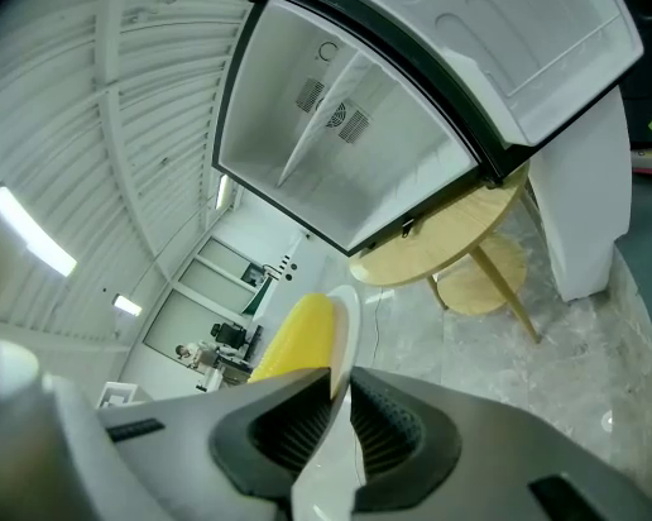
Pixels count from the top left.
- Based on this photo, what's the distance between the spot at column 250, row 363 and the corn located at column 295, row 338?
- 482.6 centimetres
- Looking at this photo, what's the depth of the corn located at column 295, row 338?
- 12.8 centimetres
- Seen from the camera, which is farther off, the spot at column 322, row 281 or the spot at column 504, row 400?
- the spot at column 322, row 281
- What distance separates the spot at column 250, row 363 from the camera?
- 397.8 centimetres
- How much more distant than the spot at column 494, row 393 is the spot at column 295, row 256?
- 251.3 centimetres
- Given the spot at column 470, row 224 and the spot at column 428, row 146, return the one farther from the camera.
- the spot at column 428, row 146
